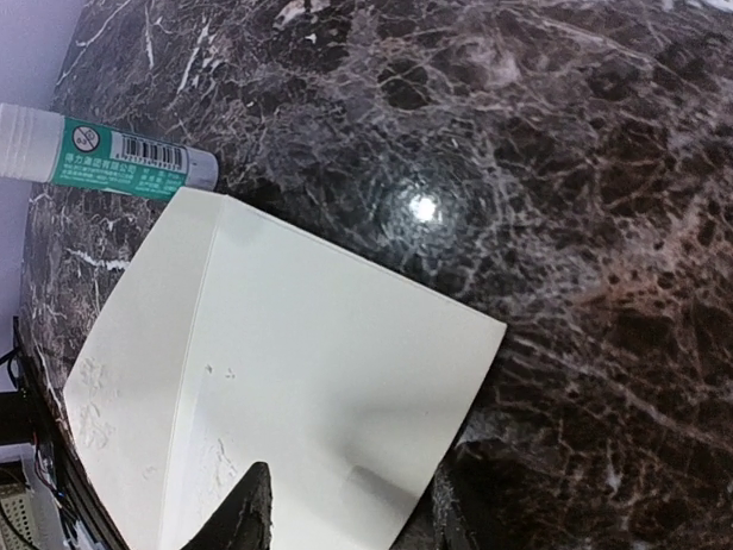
For point (275, 41) and point (25, 442), whose distance to the camera is larger?
A) point (25, 442)
B) point (275, 41)
Answer: A
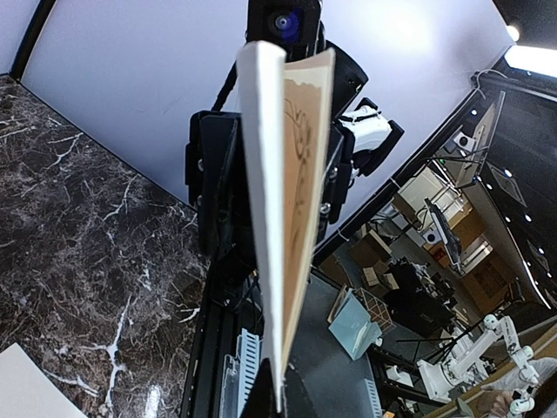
For point (517, 314) and point (82, 207), whose distance to the camera is larger?
A) point (82, 207)
B) point (517, 314)
Answer: B
